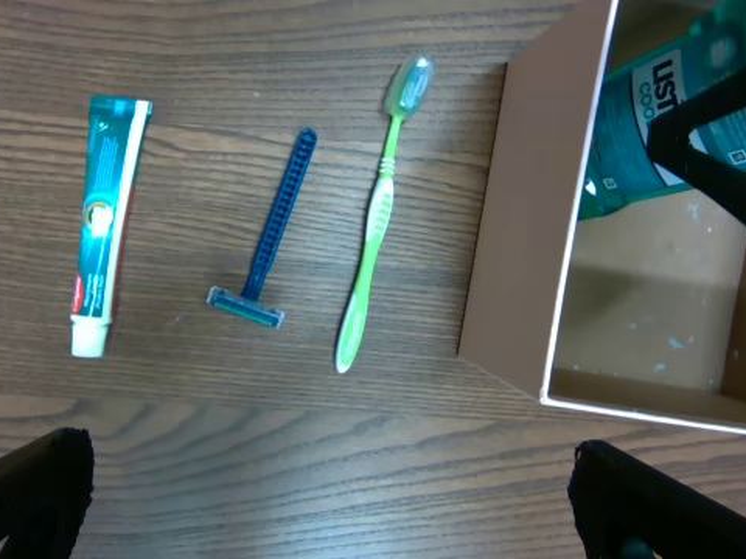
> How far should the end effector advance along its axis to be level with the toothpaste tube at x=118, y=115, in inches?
8.6 in
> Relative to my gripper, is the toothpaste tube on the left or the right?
Left
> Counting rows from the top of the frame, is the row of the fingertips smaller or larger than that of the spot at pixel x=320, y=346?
Larger
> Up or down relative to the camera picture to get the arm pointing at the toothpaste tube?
Up
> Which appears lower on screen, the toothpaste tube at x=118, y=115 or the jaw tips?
The jaw tips
